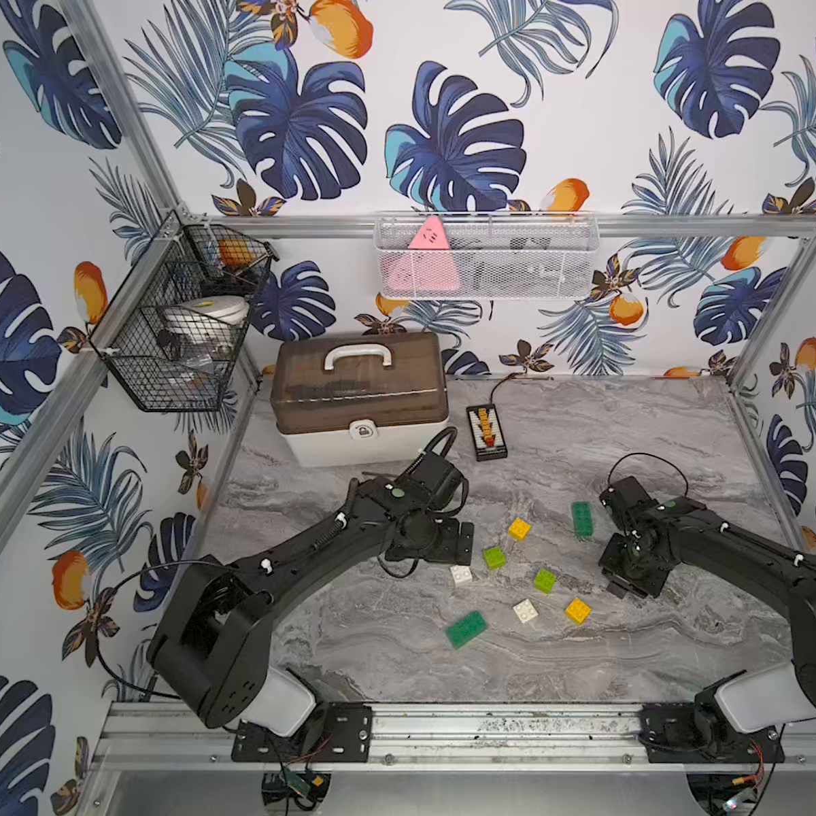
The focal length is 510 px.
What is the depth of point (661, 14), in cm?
72.0
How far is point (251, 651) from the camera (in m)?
0.437
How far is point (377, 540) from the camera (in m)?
0.576
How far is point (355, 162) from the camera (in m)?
0.873
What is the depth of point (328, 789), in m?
0.715
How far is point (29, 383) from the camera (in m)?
0.638
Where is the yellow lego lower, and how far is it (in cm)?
(577, 610), 86.6 cm
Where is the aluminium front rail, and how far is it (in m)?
(404, 733), 0.773 m
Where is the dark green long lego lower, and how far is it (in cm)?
(466, 629), 85.1 cm
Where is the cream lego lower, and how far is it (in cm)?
(524, 609), 86.1 cm
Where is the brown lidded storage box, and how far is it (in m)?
(338, 399), 0.901 m
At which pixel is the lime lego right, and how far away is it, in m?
(545, 581), 0.902 m
